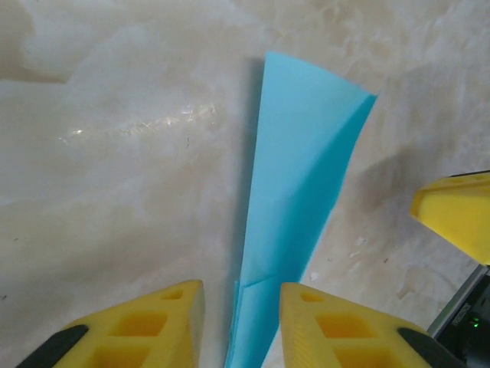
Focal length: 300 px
**Question:** In the wrist view, how should the gripper be shifted to sit in line with the blue paper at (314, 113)?
1) left: 3.7 centimetres; down: 3.7 centimetres 2) right: 3.7 centimetres; up: 3.7 centimetres 3) right: 3.7 centimetres; down: 3.7 centimetres 4) left: 3.7 centimetres; up: 3.7 centimetres
**Answer:** 2)

**Question:** How far to go forward till I'm level with the blue paper?
1) 4.8 centimetres 2) 9.0 centimetres 3) 16.9 centimetres
**Answer:** 2)

